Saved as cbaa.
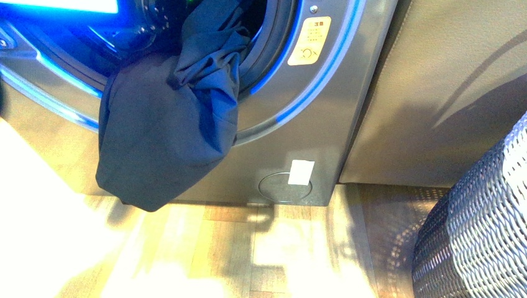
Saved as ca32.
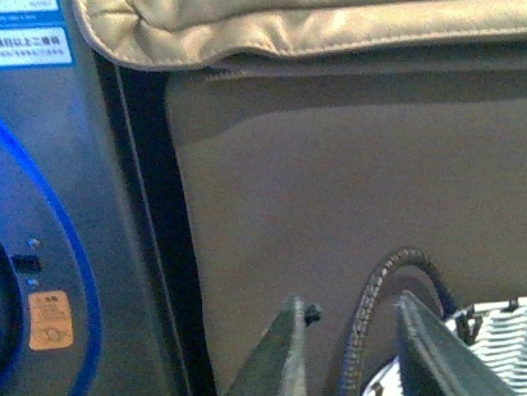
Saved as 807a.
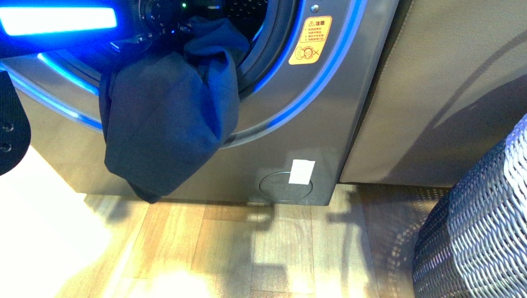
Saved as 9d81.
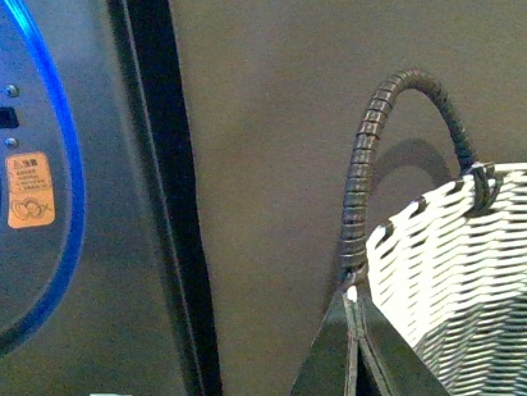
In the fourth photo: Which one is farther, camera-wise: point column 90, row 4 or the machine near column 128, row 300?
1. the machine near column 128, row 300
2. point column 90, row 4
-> 1
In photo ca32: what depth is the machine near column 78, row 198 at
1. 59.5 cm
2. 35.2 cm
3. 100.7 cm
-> 2
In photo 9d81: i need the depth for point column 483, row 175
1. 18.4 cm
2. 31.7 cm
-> 2
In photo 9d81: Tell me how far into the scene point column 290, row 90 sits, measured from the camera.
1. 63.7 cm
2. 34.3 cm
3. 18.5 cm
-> 2
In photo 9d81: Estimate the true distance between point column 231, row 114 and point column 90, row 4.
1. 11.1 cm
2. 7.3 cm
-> 1
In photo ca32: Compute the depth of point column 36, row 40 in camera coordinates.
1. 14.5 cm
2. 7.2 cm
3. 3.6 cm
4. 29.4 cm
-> 4
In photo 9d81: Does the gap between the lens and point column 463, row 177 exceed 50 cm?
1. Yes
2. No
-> 2
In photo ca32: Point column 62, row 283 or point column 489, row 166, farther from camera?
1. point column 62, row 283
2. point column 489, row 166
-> 1
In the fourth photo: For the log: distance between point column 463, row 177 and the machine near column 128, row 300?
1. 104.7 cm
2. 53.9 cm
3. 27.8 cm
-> 3
